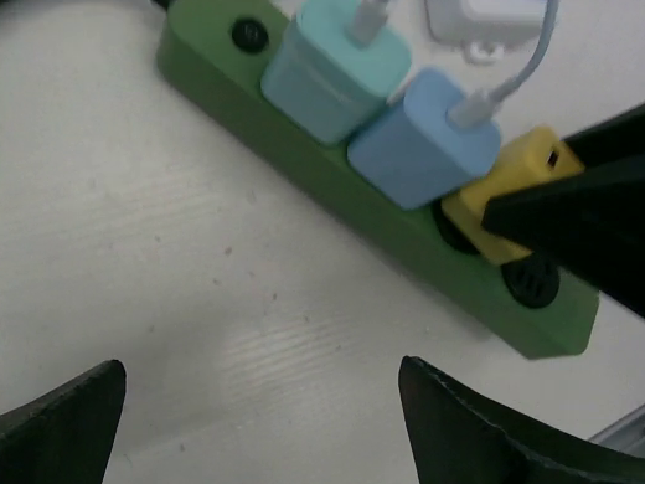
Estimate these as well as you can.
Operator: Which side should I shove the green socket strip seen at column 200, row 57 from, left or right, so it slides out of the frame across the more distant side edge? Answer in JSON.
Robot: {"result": "left"}
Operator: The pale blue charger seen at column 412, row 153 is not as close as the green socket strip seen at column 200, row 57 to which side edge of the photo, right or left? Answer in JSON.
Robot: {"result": "left"}
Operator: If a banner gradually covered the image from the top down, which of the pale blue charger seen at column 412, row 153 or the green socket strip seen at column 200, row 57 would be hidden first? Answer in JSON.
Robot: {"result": "the green socket strip"}
